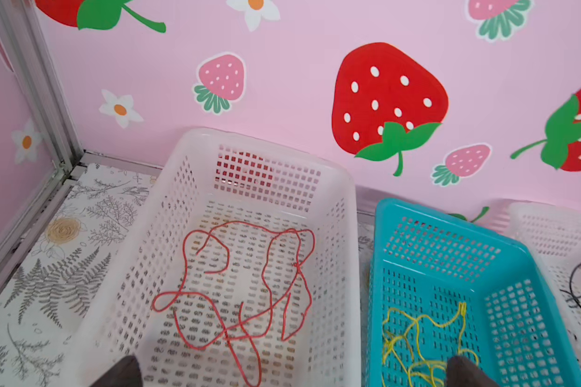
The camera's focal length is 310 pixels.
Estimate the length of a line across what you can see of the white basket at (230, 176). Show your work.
Actual size ≈ 26.6 cm
Edges: (111, 264), (359, 326)
Size in the image = √((359 − 111)² + (326 − 264)²) = 256 px
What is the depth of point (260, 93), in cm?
45.7
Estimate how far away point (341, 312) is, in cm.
36.3
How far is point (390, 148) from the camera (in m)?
0.513
